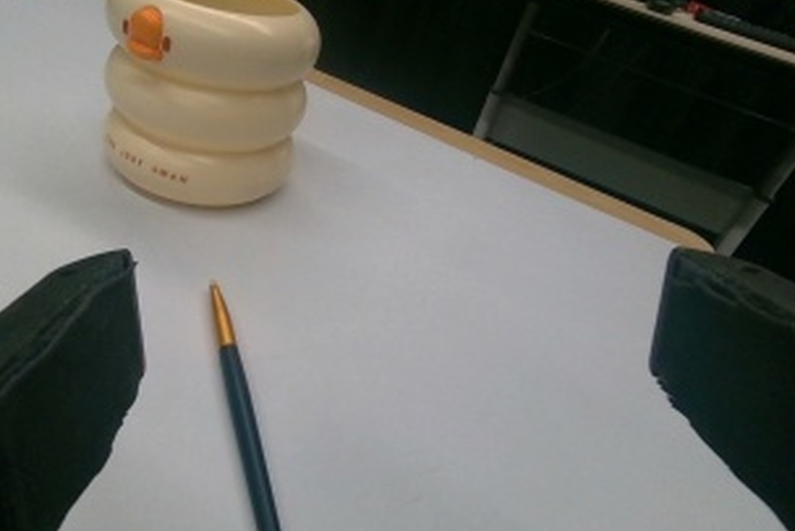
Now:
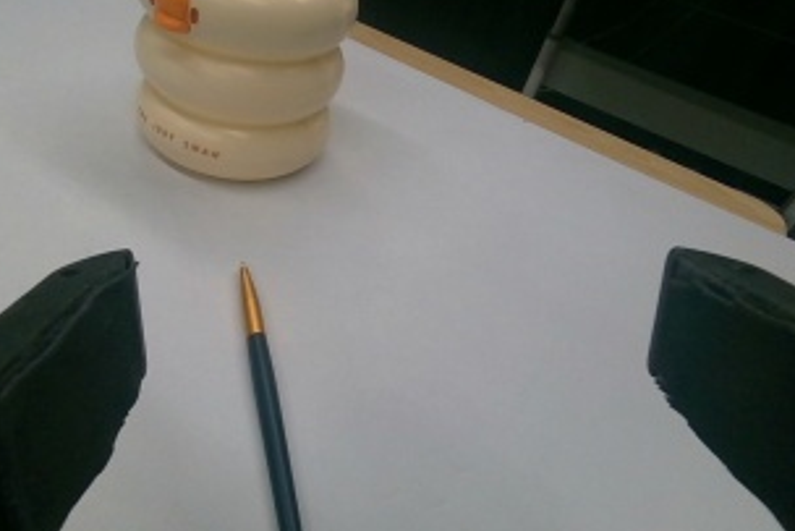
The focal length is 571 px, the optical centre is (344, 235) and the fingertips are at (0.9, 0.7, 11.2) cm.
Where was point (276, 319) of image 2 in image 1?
[247, 334]
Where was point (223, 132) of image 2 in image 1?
[191, 158]
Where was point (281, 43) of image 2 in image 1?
[248, 72]
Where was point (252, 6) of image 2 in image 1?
[222, 37]
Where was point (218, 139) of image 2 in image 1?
[186, 165]
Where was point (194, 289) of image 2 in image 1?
[164, 306]
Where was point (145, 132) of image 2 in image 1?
[112, 159]
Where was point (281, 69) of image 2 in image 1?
[248, 97]
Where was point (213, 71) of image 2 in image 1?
[182, 99]
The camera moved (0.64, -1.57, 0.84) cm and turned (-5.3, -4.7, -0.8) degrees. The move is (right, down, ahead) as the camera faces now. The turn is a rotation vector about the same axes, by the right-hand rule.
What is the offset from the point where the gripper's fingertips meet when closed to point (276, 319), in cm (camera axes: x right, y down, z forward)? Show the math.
Same point in image 1: (247, 334)
Lens distortion: small
With the camera's turn undone = (247, 334) rotated by (5.3, 4.7, 0.8) degrees = (295, 279)
Shift in y = 279 - 319 = -40 px
Pixels from centre = 279 - 235 = 44 px
Depth = (focal length * move down - pixels from centre * move ahead) / shift = (571 * (-1.57) - 44 * 0.84) / (-40) = (-896.47 - 36.96) / (-40) = -933.43 / (-40) = 23.3 cm
Right of the camera = (x - centre x) * depth / focal length = (276 - 344) * 23.3 / 571 = -2.8 cm
Down from the camera = (y - centre y) * depth / focal length = (319 - 235) * 23.3 / 571 = 3.4 cm
From the fingertips = (right, down, depth) - fingertips = (-2.8, 3.4, 23.3) - (0.9, 0.7, 11.2) = (-3.7, 2.7, 12.1) cm
Between the fingers? no
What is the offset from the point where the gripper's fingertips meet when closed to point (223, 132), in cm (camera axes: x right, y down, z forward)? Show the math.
Same point in image 1: (191, 158)
Lens distortion: small
With the camera's turn undone = (191, 158) rotated by (5.3, 4.7, 0.8) degrees = (240, 103)
Shift in y = 103 - 132 = -29 px
Pixels from centre = 103 - 235 = -132 px
Depth = (focal length * move down - pixels from centre * move ahead) / shift = (571 * (-1.57) - (-132) * 0.84) / (-29) = (-896.47 - (-110.88)) / (-29) = -785.59 / (-29) = 27.1 cm
Right of the camera = (x - centre x) * depth / focal length = (223 - 344) * 27.1 / 571 = -5.7 cm
Down from the camera = (y - centre y) * depth / focal length = (132 - 235) * 27.1 / 571 = -4.9 cm
From the fingertips = (right, down, depth) - fingertips = (-5.7, -4.9, 27.1) - (0.9, 0.7, 11.2) = (-6.6, -5.6, 15.9) cm
Between the fingers? no
